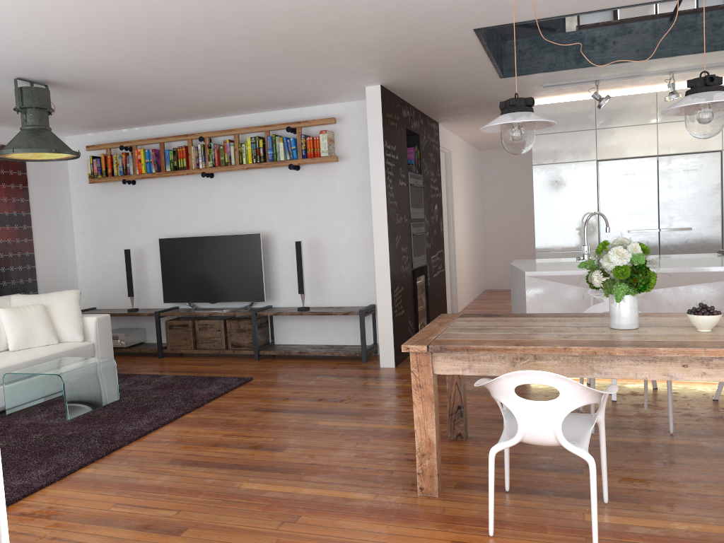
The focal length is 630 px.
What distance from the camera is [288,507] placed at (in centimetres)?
294

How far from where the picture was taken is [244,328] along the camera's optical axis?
6399mm

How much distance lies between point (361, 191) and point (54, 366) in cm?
312

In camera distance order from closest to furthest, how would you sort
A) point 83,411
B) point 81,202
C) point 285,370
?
point 83,411, point 285,370, point 81,202

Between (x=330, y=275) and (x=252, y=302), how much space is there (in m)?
0.89

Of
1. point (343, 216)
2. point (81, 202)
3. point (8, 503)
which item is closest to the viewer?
point (8, 503)

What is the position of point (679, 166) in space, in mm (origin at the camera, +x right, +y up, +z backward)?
(3113, 1028, -6141)

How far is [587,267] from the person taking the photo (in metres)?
2.97

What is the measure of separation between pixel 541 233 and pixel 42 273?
5437 mm

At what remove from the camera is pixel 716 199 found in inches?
239

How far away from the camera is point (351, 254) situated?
6270 mm

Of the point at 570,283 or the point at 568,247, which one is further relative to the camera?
the point at 568,247

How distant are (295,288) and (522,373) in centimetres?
430

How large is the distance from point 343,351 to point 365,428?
81.4 inches

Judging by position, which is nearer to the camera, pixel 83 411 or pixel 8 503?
pixel 8 503

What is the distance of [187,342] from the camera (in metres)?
6.58

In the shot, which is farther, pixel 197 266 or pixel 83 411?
pixel 197 266

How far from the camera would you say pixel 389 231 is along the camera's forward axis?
558 cm

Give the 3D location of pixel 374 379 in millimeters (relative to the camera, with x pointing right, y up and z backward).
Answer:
(104, -907, -5274)

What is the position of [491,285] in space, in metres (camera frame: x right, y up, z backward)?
(2.36, -0.25, -11.38)

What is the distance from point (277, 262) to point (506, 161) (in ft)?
19.7

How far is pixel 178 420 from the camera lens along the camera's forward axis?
4.41 metres

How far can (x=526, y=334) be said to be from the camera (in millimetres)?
3017
